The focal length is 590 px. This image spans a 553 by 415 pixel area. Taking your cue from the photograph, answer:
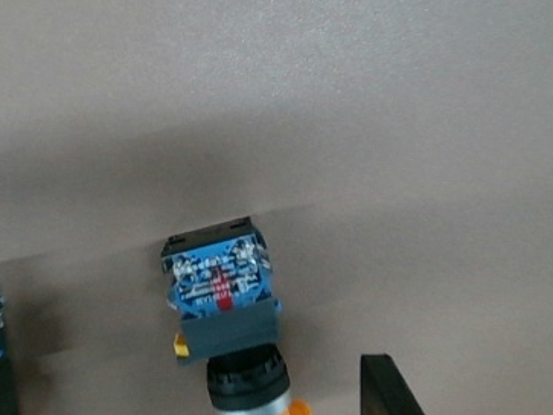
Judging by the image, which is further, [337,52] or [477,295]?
[477,295]

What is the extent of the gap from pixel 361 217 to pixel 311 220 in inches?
0.76

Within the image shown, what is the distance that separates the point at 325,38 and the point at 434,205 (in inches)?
2.98

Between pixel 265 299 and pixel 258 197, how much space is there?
0.132 ft

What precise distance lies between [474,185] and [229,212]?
9.4 centimetres

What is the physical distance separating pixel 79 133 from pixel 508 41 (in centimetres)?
16.3

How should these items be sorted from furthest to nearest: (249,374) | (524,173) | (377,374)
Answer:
(524,173)
(249,374)
(377,374)

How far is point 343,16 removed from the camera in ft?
0.700

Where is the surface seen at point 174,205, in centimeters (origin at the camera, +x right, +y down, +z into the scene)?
(-3.9, -0.1, 22.2)

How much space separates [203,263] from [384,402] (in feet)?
0.289

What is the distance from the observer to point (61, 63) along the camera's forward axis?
207 mm

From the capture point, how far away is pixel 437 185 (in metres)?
0.230

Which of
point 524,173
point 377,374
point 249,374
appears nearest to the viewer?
point 377,374

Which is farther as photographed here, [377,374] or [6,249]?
[6,249]

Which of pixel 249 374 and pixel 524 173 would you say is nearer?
pixel 249 374

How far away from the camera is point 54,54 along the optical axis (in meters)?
0.206

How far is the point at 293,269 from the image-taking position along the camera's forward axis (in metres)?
0.232

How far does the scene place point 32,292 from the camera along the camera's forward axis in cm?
22.5

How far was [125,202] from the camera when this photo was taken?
22.0 cm

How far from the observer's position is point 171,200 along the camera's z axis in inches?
8.74

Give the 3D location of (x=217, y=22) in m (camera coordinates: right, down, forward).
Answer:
(-0.022, -0.068, 0.210)

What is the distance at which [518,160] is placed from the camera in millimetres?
230

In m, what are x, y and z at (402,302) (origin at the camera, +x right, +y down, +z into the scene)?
(0.049, 0.036, 0.238)
